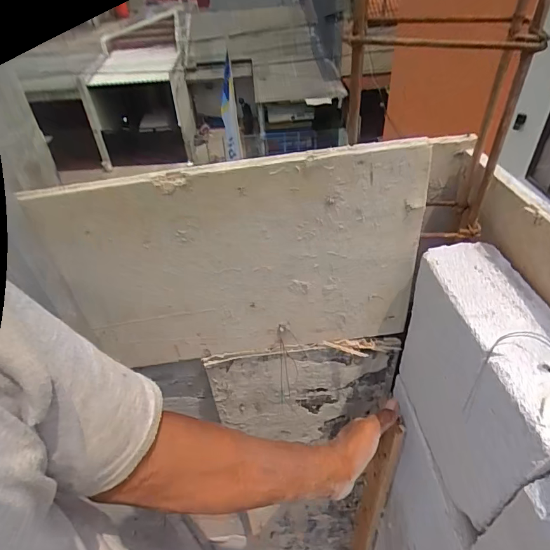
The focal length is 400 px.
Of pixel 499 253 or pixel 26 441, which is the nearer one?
pixel 26 441

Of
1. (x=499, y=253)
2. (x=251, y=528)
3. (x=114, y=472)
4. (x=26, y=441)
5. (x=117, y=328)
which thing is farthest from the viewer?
(x=251, y=528)

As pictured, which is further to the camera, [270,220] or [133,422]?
[270,220]

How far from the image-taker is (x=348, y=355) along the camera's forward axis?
509 millimetres

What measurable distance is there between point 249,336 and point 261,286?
8.1 cm

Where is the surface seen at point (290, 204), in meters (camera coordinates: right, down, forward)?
(0.014, -0.064, 0.362)

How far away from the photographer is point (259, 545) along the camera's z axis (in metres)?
0.952

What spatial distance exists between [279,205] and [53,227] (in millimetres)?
204

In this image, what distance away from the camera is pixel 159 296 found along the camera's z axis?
0.417 meters

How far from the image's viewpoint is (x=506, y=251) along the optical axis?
1.279 feet

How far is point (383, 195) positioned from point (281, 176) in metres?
0.096

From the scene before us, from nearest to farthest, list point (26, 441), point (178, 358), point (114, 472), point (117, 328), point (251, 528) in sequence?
point (26, 441) → point (114, 472) → point (117, 328) → point (178, 358) → point (251, 528)

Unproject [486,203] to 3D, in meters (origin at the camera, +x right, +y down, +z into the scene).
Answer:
(0.204, -0.069, 0.385)

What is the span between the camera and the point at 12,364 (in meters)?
0.213

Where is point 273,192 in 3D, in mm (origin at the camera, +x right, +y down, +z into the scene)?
(-1, -73, 352)

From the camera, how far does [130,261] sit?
388 mm

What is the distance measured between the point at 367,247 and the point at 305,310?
4.08 inches

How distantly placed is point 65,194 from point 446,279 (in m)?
0.346

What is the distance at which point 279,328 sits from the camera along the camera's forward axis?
466mm

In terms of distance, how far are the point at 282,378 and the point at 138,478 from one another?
21.9cm

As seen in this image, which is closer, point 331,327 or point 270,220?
point 270,220

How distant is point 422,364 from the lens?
1.570 feet

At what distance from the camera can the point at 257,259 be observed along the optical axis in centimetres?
39.8
